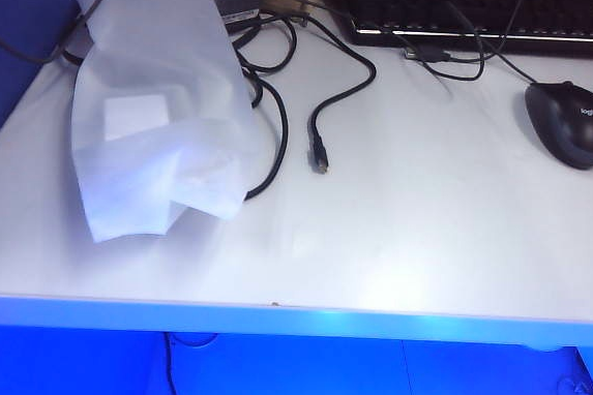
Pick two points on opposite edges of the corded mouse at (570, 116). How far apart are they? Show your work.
True span ≈ 6.0 cm
Edge pixels: (552, 154), (584, 89)
Apparent span = sqrt((584 - 552)^2 + (154 - 89)^2) = 72 px
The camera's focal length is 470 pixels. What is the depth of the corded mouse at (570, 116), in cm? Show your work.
Depth = focal length * true span / apparent span = 470 * 6.0 / 72 = 39.2 cm
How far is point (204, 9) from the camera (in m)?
0.34
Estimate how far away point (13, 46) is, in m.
0.29
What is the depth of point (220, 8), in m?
0.40
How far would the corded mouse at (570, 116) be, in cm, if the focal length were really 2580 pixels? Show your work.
Depth = focal length * true span / apparent span = 2580 * 6.0 / 72 = 215.0 cm
